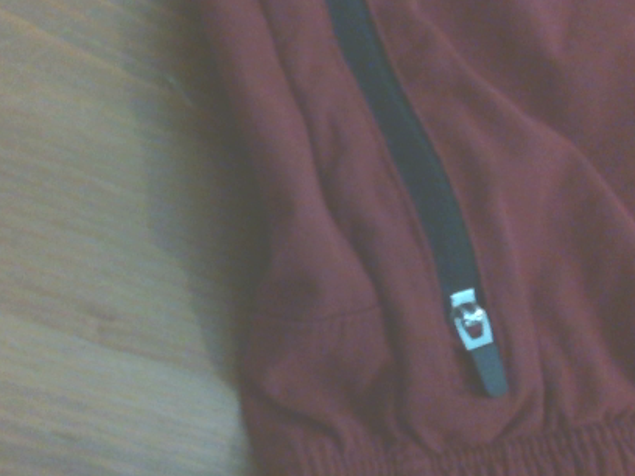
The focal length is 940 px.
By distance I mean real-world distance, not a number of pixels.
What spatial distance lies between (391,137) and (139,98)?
51mm

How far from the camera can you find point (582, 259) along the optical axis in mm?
202

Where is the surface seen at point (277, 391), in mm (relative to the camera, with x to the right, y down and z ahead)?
(-8, 29, 180)

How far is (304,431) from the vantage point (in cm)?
18.0

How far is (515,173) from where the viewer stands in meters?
0.195

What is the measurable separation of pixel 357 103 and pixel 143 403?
0.071m

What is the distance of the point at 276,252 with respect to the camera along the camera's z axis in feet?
0.567

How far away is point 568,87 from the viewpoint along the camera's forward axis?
21.9 centimetres

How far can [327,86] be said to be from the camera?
18.3 cm

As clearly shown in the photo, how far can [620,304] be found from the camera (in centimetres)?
20.1

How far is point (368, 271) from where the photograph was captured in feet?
0.577

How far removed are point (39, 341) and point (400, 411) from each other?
69 mm

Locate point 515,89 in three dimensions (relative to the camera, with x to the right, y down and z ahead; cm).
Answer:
(4.5, -3.4, 21.6)

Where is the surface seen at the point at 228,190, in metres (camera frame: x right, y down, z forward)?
(-0.018, -0.010, 0.194)

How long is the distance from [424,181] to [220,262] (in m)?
0.044

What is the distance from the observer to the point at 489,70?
21.5cm

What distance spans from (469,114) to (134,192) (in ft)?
0.228

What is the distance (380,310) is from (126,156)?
2.31 inches
